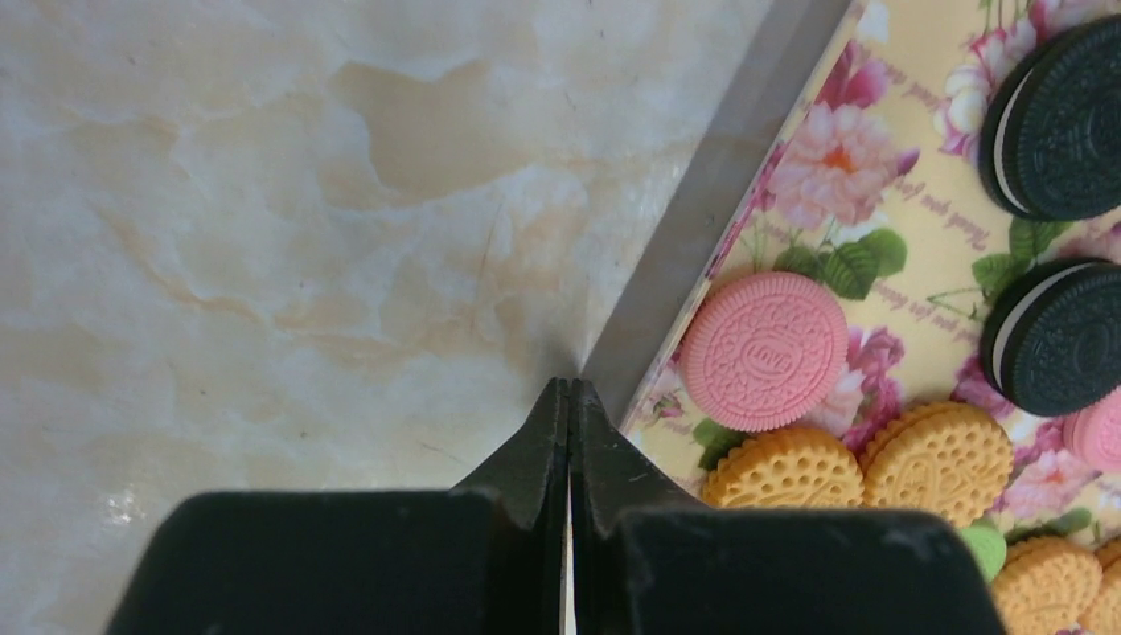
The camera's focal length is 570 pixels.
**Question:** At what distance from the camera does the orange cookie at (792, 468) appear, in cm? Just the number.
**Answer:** 15.8

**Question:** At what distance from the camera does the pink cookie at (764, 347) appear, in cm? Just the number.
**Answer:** 14.7

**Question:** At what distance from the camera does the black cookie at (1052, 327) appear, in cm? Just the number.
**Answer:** 15.2

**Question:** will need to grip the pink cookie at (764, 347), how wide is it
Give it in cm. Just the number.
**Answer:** 4.4

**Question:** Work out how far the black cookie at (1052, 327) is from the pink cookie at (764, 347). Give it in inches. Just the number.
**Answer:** 3.1

